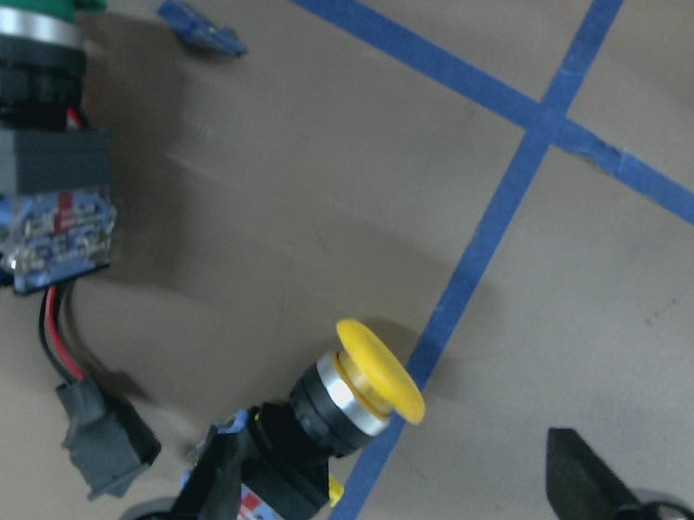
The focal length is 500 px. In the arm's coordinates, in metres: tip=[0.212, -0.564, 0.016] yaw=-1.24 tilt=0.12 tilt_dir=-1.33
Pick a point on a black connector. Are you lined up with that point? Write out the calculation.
Black connector: at (112, 444)
Going straight down, the gripper lands at: (378, 415)
Offset right in the picture ≈ -0.085 m
Offset up in the picture ≈ 0.004 m
Picture right, in the arm's axes = (cos(yaw), sin(yaw)) = (cos(-1.24), sin(-1.24)) = (0.325, -0.946)
Picture up, in the arm's axes = (-sin(yaw), cos(yaw)) = (0.946, 0.325)
Move = offset right * picture right + offset up * picture up = -0.085 * (0.325, -0.946) + 0.004 * (0.946, 0.325) = (-0.024, 0.082) m
New position = tip + move = (0.212, -0.564) + (-0.024, 0.082) = (0.188, -0.482) m
Distance to move = sqrt((-0.024)^2 + 0.082^2) = 0.085 m
Lined up (within 0.02 m)? 0.085 >= 0.02, so no
